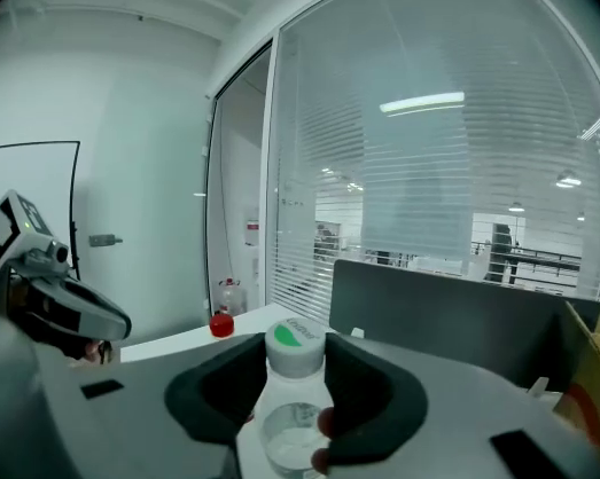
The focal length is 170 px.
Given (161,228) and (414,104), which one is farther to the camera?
(161,228)

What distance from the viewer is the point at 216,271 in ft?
5.706

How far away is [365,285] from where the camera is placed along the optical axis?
455 mm

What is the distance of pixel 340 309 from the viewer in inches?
19.92

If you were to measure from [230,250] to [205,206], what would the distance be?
23.94 inches

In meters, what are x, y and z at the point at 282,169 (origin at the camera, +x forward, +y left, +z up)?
(0.744, 0.076, 0.317)

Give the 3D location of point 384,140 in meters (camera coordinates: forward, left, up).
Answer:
(0.463, -0.259, 0.305)

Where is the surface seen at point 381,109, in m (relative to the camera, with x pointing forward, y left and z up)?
(0.452, -0.259, 0.415)

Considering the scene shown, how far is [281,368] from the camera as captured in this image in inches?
3.30

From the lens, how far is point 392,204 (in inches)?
18.43

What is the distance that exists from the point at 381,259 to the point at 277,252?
453 millimetres

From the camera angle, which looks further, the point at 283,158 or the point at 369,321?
the point at 283,158

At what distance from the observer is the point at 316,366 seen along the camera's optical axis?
0.087 metres

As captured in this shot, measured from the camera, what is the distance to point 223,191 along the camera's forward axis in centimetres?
177.4

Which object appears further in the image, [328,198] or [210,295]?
[210,295]

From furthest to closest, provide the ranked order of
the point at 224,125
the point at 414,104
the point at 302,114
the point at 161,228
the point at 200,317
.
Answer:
the point at 224,125, the point at 200,317, the point at 161,228, the point at 302,114, the point at 414,104

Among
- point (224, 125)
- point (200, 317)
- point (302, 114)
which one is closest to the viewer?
point (302, 114)

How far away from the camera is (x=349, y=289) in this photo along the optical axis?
48.7cm

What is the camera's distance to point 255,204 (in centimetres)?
208.5

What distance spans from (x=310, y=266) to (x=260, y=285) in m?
0.309

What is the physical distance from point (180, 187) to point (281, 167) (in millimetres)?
1028

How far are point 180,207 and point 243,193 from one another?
83.6cm

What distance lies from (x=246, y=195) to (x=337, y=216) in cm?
166.8
